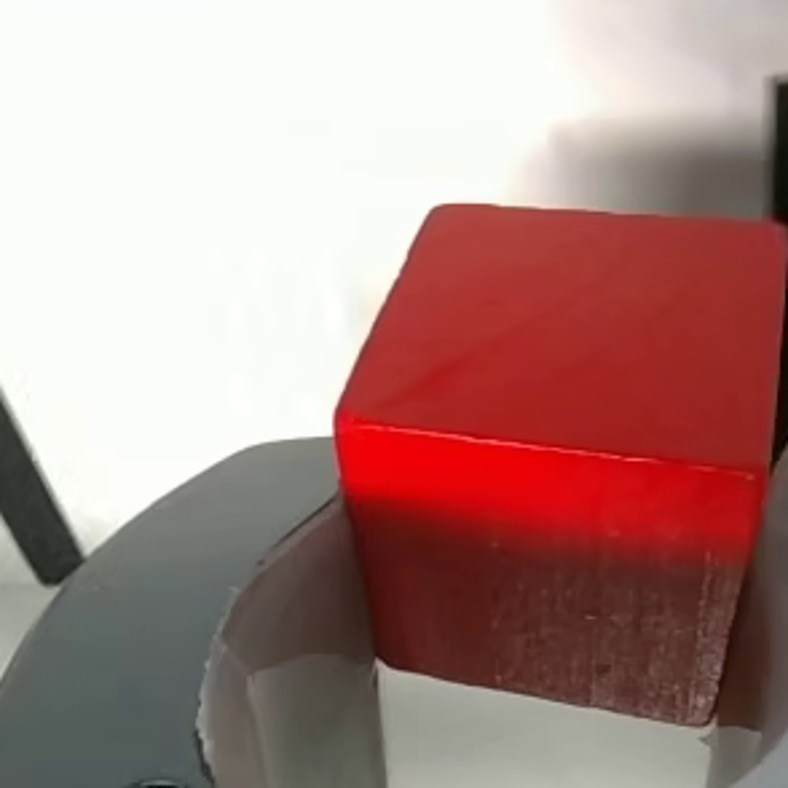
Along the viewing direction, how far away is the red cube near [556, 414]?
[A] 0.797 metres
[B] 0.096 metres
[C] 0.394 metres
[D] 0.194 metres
[B]

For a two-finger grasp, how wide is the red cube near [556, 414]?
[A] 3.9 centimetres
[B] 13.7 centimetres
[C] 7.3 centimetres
[A]

